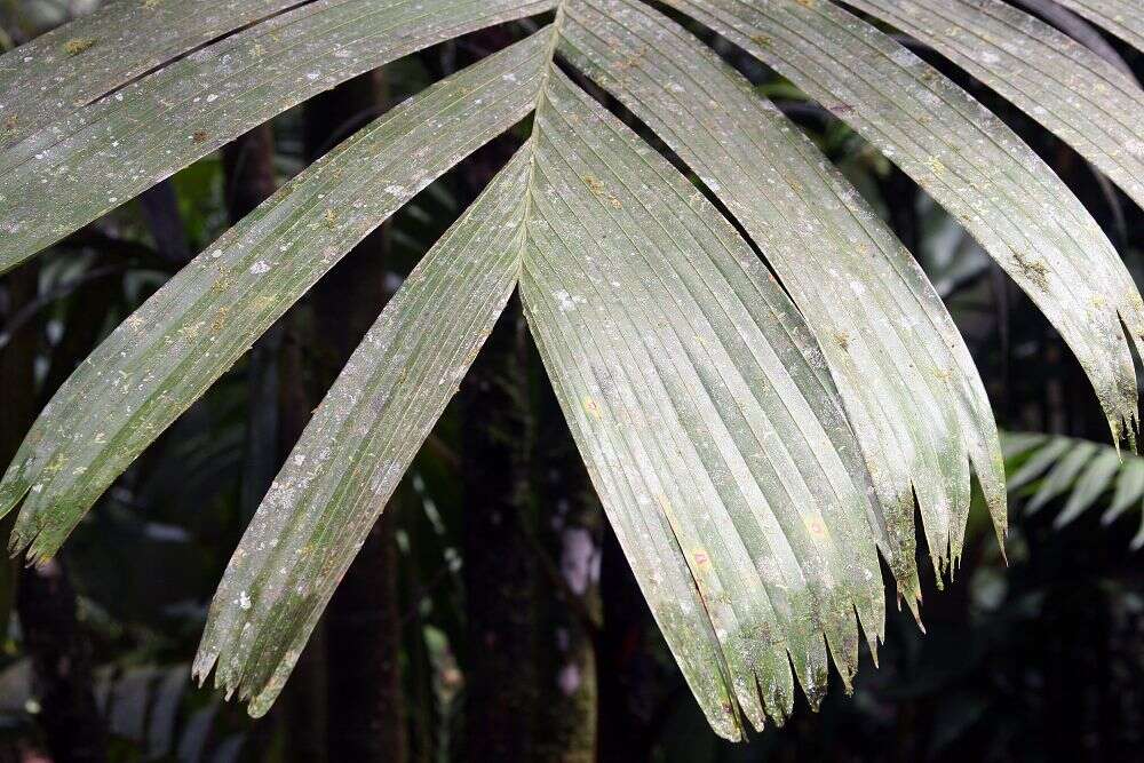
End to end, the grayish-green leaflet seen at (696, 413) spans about 350 mm.
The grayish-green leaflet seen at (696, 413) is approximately 133 mm in width.
